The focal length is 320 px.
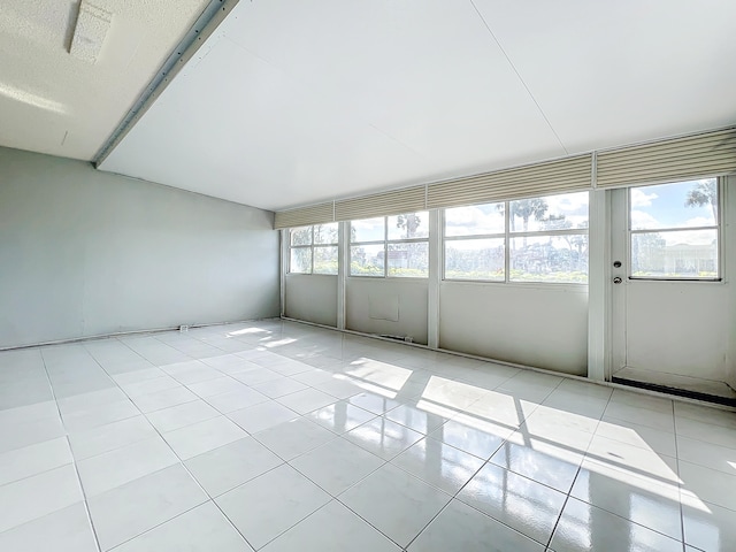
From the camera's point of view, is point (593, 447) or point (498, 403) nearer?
point (593, 447)

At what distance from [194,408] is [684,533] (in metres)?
3.15

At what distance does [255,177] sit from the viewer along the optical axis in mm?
4898

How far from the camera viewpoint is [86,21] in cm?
196

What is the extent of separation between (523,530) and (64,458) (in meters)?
2.63

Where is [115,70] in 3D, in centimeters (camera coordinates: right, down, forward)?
(-196, -160, 247)

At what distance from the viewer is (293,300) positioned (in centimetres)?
726

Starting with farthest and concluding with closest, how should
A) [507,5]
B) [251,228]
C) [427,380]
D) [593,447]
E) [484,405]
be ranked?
[251,228] > [427,380] > [484,405] > [593,447] > [507,5]

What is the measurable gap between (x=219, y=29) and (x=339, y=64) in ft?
2.45

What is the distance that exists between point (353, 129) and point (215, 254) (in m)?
4.42

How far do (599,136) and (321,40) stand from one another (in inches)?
107

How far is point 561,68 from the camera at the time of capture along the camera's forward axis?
2.10 meters

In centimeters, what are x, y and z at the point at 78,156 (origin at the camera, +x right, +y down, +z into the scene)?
(-417, -172, 459)

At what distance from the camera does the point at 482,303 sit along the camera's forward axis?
438 cm

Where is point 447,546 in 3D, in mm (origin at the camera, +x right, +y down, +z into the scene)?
(346, 1172, 1377)

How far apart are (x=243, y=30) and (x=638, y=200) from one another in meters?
3.94

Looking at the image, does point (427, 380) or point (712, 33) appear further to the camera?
point (427, 380)

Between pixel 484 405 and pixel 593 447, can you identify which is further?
pixel 484 405

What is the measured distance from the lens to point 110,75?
253 centimetres

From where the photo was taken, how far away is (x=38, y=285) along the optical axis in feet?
14.5

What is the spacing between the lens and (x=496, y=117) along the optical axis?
9.12 ft

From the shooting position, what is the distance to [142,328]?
212 inches

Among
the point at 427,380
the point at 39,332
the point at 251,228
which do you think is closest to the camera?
the point at 427,380
